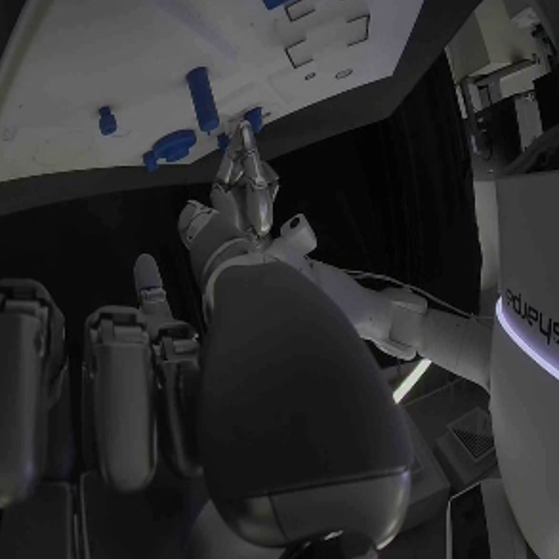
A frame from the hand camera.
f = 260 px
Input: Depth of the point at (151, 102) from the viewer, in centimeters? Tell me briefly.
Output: Roughly 17.1 centimeters.
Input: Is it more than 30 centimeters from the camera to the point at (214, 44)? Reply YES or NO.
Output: NO.
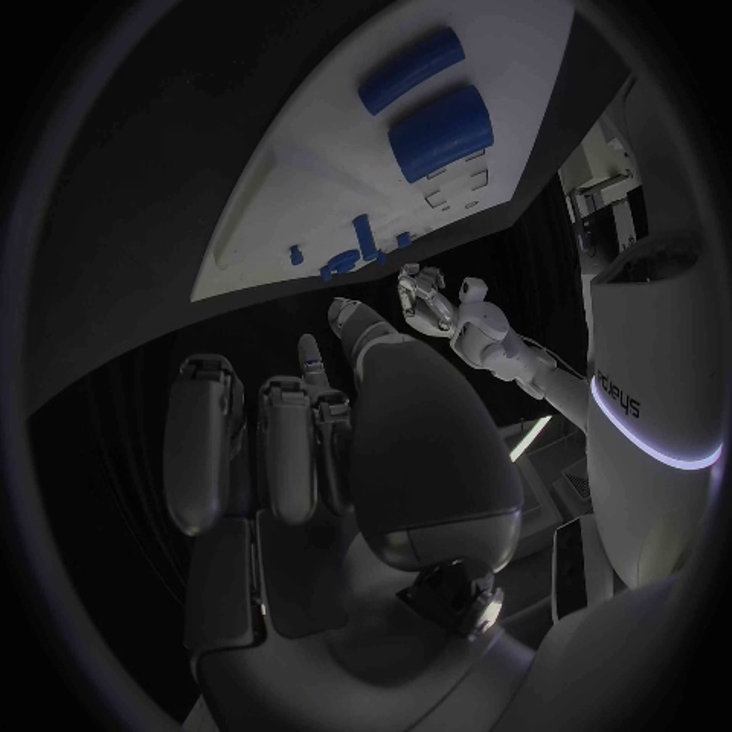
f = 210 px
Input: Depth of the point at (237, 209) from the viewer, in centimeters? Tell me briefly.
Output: Roughly 11.1 centimeters.
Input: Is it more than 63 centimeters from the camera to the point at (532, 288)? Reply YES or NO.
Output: YES.
